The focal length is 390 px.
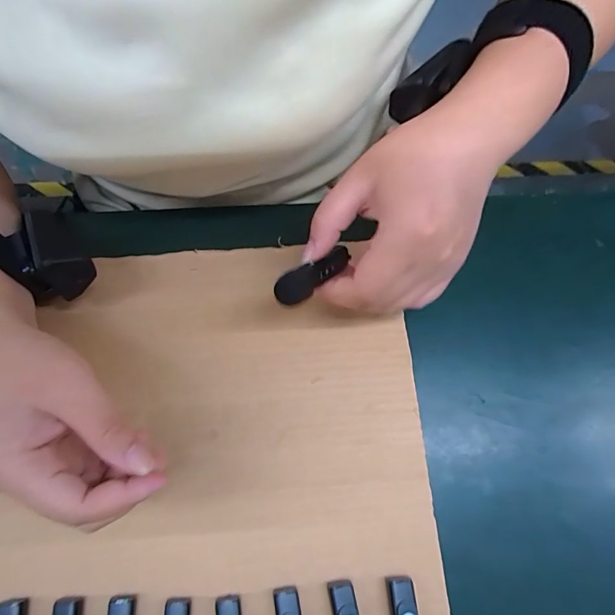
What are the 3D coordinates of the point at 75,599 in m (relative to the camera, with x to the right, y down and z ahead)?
(-0.143, 0.180, 0.207)

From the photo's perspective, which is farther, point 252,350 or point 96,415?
point 252,350

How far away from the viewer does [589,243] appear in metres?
0.341

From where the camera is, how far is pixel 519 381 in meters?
0.300

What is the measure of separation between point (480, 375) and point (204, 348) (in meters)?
0.203

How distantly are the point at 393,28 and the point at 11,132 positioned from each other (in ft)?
0.678

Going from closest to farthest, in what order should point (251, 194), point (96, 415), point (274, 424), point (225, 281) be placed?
point (96, 415) < point (274, 424) < point (225, 281) < point (251, 194)

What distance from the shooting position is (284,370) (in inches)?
10.90

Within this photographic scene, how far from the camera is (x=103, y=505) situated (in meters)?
0.167

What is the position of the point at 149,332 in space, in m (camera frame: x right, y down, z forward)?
(-0.116, 0.020, 0.271)

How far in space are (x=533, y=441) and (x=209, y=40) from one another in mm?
311

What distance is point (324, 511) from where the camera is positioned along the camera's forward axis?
24.7 centimetres

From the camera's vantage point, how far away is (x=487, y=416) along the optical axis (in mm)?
286

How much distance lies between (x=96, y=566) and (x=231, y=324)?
0.182 metres

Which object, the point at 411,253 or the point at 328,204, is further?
the point at 328,204

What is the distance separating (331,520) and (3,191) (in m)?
0.322

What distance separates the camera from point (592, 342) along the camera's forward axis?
0.318m

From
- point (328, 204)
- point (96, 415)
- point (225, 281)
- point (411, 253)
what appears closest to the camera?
point (96, 415)

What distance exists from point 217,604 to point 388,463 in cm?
14.0

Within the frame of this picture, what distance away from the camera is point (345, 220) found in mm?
236

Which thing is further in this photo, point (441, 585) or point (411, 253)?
point (441, 585)

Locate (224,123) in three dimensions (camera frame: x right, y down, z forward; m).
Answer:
(-0.045, -0.093, 0.212)

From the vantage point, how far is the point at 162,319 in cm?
27.6
